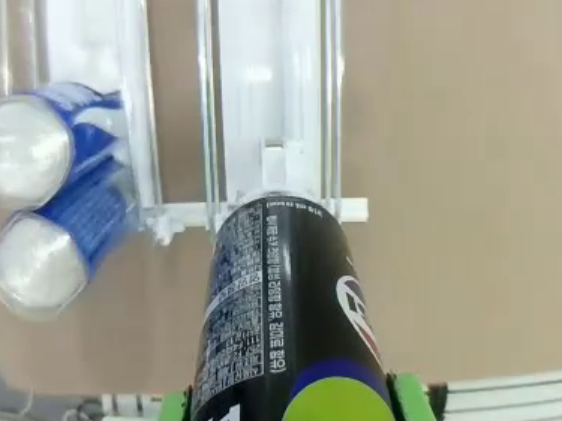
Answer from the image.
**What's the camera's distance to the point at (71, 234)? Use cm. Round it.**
24 cm.

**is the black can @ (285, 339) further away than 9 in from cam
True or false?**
False.

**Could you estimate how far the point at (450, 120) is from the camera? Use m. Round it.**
0.37 m.

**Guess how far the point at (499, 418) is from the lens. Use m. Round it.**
0.62 m.

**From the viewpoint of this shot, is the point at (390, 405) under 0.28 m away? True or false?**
True.

